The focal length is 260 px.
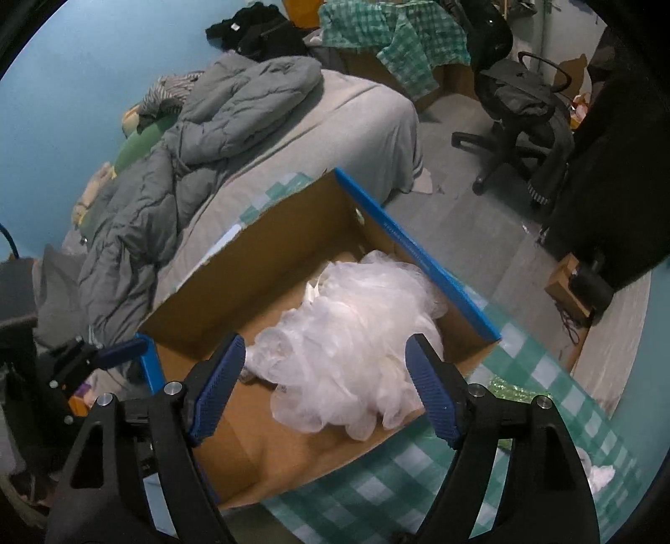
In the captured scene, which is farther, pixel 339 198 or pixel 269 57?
pixel 269 57

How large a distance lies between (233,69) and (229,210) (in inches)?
30.88

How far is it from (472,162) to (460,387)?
4.751ft

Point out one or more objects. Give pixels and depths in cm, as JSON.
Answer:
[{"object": "office chair", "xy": [515, 113], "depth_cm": 60.3}]

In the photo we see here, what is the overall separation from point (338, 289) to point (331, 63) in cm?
189.4

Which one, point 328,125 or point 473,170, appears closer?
point 328,125

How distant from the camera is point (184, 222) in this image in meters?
0.80

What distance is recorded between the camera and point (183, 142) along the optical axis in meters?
0.74

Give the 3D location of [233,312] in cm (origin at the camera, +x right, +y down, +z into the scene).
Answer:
(-12.5, 5.6, 33.6)

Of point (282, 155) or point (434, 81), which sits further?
point (434, 81)

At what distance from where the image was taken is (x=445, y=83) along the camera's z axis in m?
1.36

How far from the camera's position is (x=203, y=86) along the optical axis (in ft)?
2.72

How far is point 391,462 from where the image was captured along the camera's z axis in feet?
0.74

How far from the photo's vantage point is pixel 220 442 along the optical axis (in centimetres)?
24.3

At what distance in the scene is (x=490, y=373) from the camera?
0.769ft

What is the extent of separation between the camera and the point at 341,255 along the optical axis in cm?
33.6

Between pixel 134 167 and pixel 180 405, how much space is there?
1235 millimetres

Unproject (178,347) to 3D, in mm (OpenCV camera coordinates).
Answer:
(-204, 106, 310)
